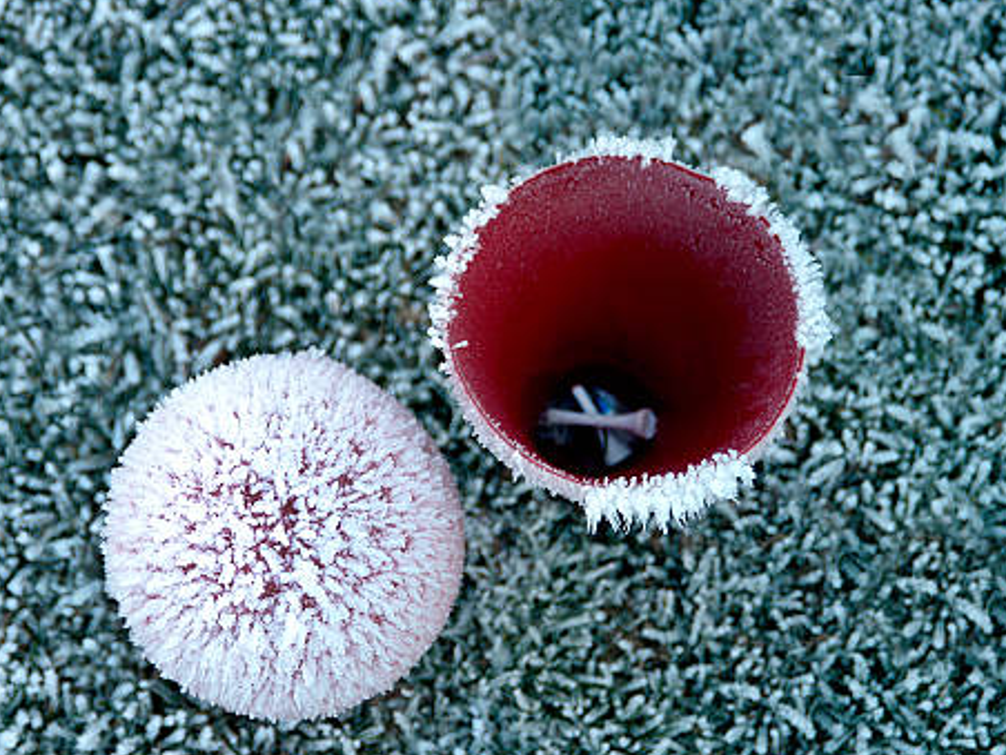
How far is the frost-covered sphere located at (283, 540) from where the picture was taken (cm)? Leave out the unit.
48.7
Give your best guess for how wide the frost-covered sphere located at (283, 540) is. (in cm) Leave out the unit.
11.0
